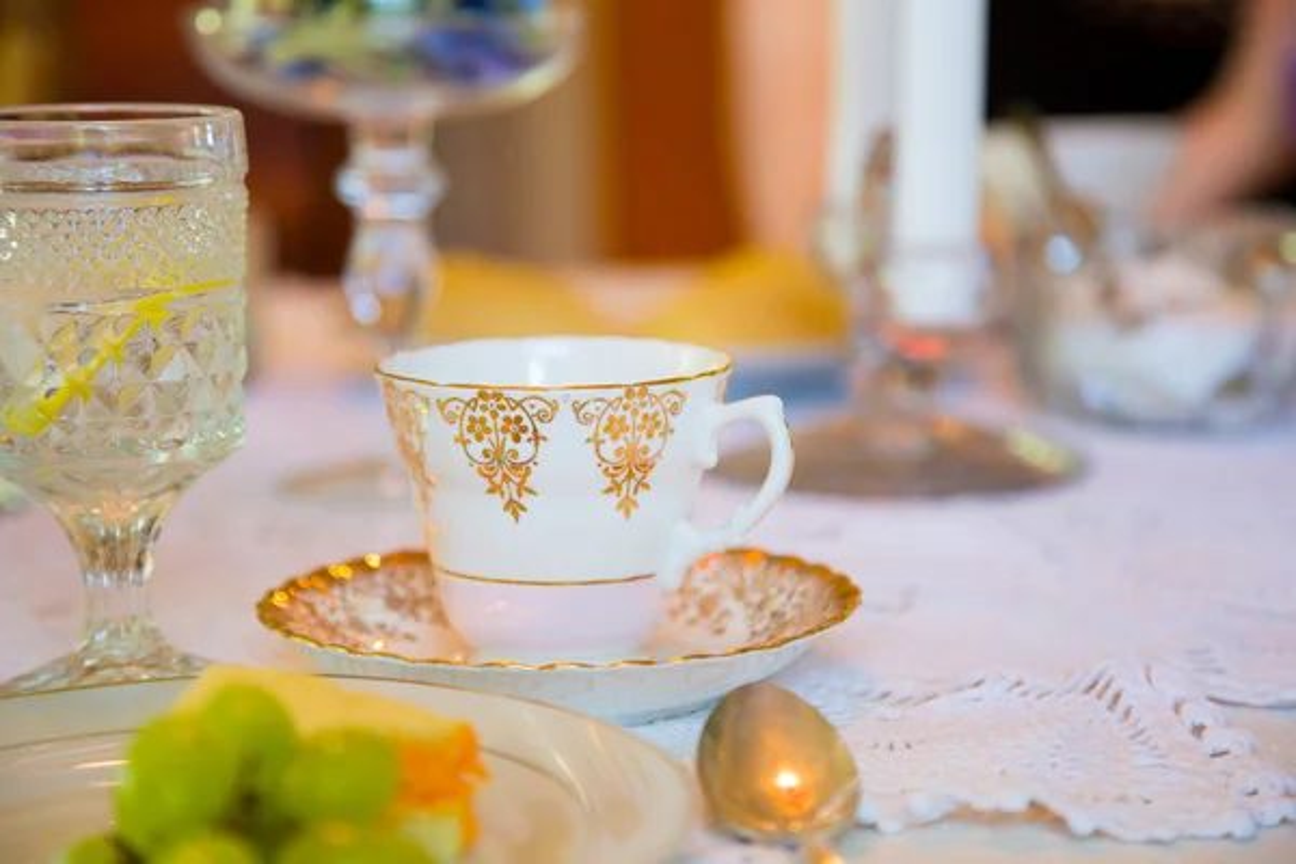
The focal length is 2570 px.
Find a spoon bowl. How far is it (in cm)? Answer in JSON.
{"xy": [776, 770], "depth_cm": 52.4}
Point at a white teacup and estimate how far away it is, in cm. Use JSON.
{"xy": [569, 480], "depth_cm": 59.7}
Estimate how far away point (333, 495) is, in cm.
83.5
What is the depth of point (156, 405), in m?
0.601
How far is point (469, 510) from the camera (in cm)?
60.6
